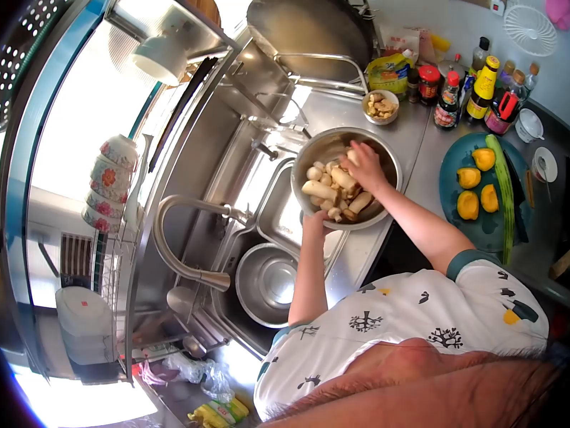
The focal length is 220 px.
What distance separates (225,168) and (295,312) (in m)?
0.541

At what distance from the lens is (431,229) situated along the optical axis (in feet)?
1.103

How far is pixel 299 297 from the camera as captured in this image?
46.3cm

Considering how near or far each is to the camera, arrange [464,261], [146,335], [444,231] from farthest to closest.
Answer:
[146,335] → [444,231] → [464,261]

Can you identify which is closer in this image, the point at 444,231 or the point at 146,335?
the point at 444,231

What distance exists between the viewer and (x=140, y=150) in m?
0.412

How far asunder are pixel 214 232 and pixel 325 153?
51.9 centimetres

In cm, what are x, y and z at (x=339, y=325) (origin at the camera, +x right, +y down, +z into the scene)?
(7.9, 17.0, 29.3)

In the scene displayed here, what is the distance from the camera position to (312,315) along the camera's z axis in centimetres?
43.8

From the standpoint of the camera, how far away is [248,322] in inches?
34.73

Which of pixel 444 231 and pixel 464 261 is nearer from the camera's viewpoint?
pixel 464 261

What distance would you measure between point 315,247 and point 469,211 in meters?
0.416

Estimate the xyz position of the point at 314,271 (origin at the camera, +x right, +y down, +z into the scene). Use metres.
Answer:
(0.063, 0.129, 0.472)

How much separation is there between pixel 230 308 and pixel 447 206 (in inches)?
36.20

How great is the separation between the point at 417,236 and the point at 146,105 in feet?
2.309

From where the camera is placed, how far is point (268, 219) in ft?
2.812

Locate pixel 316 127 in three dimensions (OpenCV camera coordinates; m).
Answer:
(0.108, -0.302, 0.717)

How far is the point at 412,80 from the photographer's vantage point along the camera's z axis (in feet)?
1.531

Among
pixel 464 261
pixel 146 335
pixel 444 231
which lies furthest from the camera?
pixel 146 335

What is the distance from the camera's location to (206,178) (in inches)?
29.34

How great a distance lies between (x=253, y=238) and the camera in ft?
3.171

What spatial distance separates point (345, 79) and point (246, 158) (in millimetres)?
490
